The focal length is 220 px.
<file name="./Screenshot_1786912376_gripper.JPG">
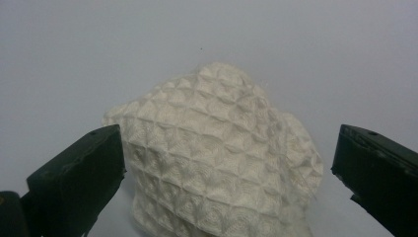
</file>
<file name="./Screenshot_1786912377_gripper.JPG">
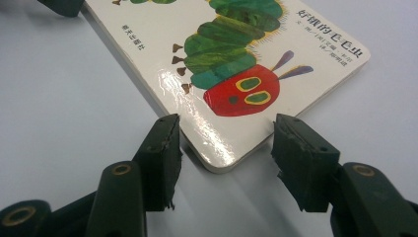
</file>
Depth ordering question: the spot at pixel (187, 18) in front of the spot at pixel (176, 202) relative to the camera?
nope
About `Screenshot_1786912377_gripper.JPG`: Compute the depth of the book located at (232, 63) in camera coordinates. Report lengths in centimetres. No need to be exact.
12cm
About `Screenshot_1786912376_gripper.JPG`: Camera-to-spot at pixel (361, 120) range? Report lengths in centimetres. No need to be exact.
18cm
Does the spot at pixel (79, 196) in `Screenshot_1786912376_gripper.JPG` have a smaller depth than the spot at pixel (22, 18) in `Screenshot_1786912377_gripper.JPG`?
yep
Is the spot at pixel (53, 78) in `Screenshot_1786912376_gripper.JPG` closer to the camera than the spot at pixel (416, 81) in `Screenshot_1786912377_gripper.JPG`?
nope
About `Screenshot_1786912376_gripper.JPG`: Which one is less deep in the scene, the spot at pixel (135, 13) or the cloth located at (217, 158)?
the cloth located at (217, 158)
